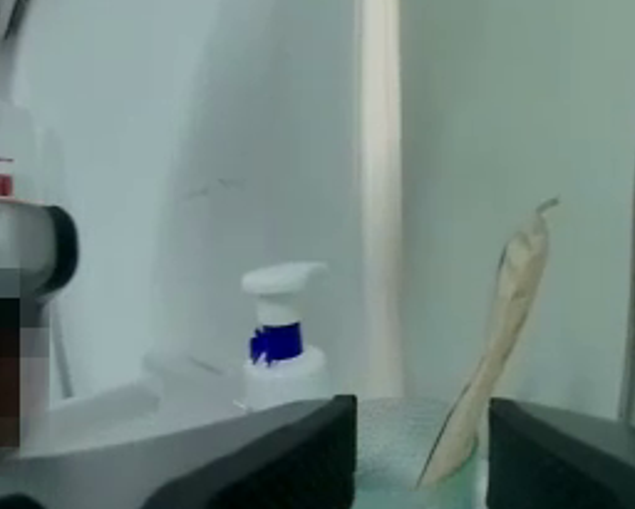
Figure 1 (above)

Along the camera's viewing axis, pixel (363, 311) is 42.4 cm out.
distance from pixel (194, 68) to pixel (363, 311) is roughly 33.8 cm
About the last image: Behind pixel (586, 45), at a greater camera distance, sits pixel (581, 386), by 3.8 cm.
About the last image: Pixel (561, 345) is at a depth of 30.5 cm.
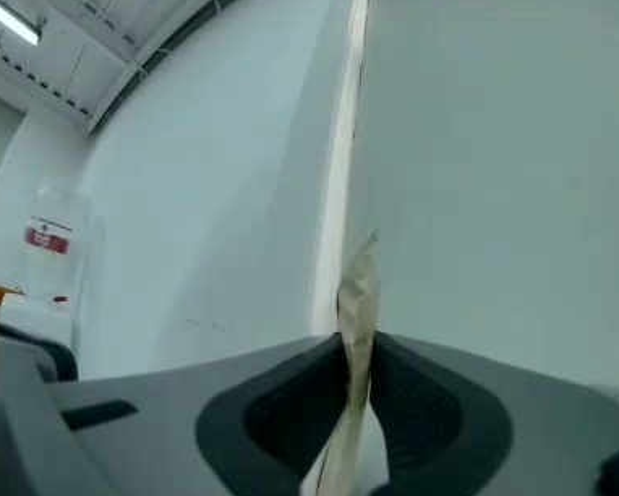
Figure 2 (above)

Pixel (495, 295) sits 28.6 cm from the camera.
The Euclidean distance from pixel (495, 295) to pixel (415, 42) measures 62.9 cm.
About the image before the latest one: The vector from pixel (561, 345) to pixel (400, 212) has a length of 22.4 cm.
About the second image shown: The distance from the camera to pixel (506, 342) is 26.4 cm.
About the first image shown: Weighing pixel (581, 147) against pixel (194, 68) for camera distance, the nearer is pixel (581, 147).
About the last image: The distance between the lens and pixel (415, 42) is 45.9 cm.
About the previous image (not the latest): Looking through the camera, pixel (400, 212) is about 41.4 cm away.
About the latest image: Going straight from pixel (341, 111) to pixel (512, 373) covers 56.4 cm.
